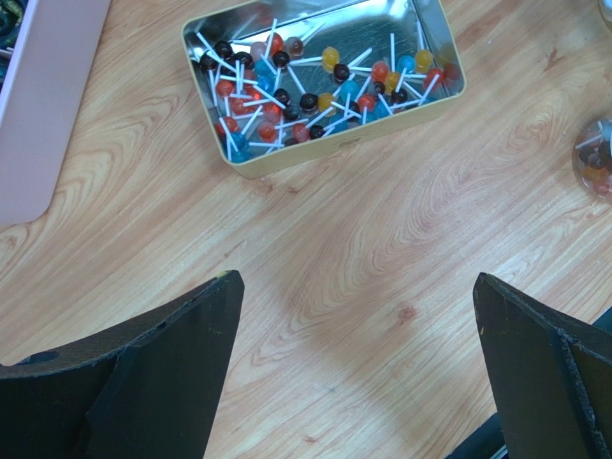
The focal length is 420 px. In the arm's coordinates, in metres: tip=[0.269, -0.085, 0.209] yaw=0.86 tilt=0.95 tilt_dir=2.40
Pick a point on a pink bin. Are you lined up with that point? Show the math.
Pink bin: pixel (4, 164)
Going straight down, the gripper lands at: (349, 272)
Gap right in the picture ≈ -0.227 m
Gap up in the picture ≈ 0.069 m
Picture right, in the arm's axes = (cos(yaw), sin(yaw)) = (cos(0.86), sin(0.86)) = (0.652, 0.758)
Picture up, in the arm's axes = (-sin(yaw), cos(yaw)) = (-0.758, 0.652)
Move = gap right × picture right + gap up × picture up = -0.227 × (0.652, 0.758) + 0.069 × (-0.758, 0.652) = (-0.200, -0.127) m
Goal = tip + move = (0.269, -0.085) + (-0.200, -0.127) = (0.069, -0.212) m
Length of the move = √((-0.200)² + (-0.127)²) = 0.237 m
Lined up (within 0.02 m)? 0.237 ≥ 0.02, so no
